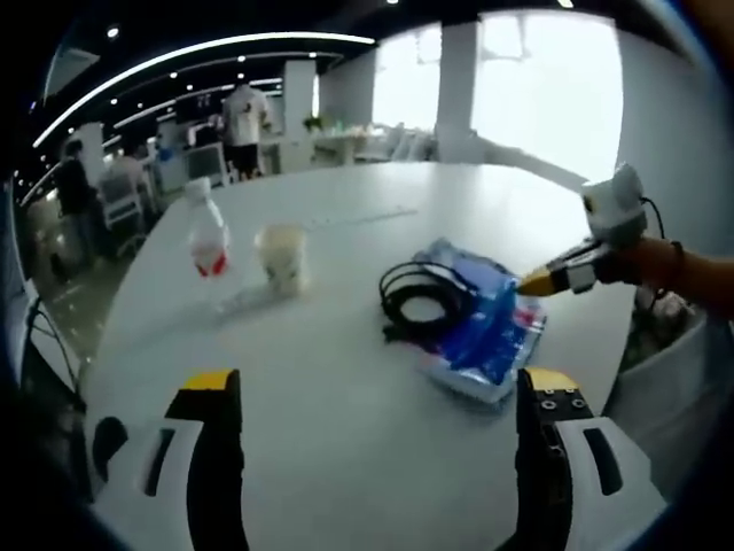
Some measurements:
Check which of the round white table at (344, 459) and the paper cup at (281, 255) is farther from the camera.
The paper cup.
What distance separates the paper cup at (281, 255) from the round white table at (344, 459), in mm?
Around 231 millimetres.
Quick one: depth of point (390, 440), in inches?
Around 6.8 inches.
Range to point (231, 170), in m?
Around 1.921 metres.
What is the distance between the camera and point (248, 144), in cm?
Around 195.8 centimetres.
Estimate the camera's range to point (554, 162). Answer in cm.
Around 164.0 centimetres.
